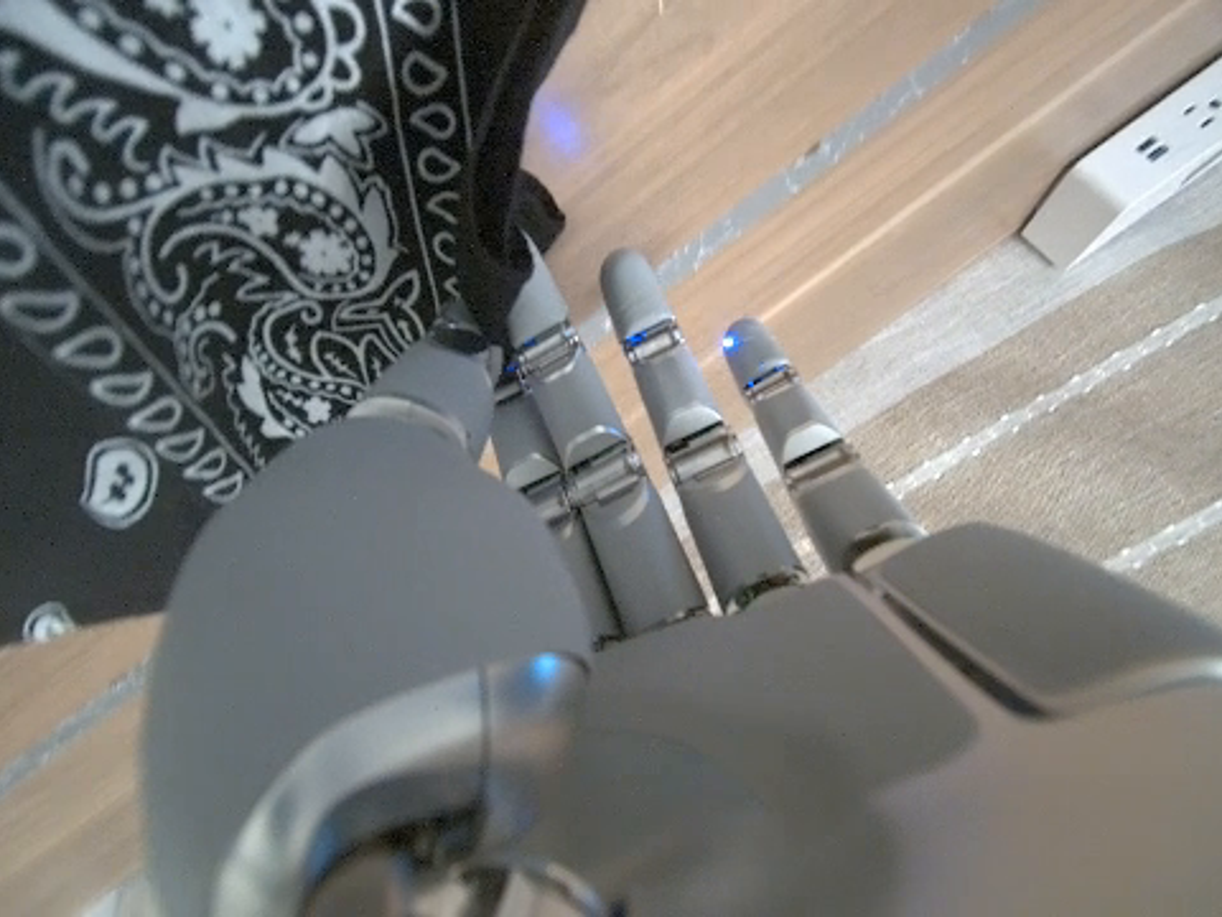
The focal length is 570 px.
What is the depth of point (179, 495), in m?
0.160
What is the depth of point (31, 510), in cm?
13.5
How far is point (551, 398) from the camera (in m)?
0.130
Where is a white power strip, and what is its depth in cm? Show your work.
Pixel: (1179, 128)
Endpoints: (1138, 117), (1185, 181)
Apparent size = sqrt((1185 - 1138)^2 + (181 - 117)^2) = 79 px
Real size ≈ 5.0 cm
Distance = focal length * real size / apparent size = 570 * 5.0 / 79 = 36.1 cm
